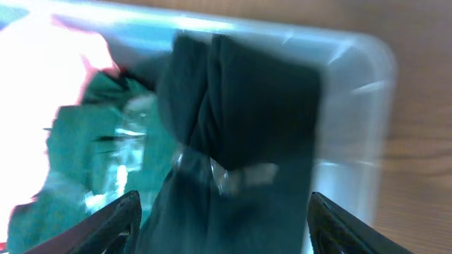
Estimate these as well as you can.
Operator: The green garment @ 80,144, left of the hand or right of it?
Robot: left
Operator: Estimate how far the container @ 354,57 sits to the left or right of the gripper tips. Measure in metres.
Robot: right: 0.098 m
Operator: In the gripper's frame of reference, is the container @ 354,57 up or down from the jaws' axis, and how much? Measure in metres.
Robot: up: 0.047 m
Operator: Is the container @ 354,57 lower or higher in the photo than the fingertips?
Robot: higher
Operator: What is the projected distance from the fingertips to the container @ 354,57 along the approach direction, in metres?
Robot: 0.107 m
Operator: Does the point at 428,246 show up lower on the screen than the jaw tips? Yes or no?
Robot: yes
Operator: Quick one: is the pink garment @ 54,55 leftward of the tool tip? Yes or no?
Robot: yes
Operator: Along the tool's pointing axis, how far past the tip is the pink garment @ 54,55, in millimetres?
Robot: 126 mm
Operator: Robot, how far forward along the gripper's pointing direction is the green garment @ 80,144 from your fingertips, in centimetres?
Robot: 7.0 cm
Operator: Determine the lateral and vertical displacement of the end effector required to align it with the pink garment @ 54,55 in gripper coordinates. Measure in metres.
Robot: left: 0.144 m and up: 0.046 m
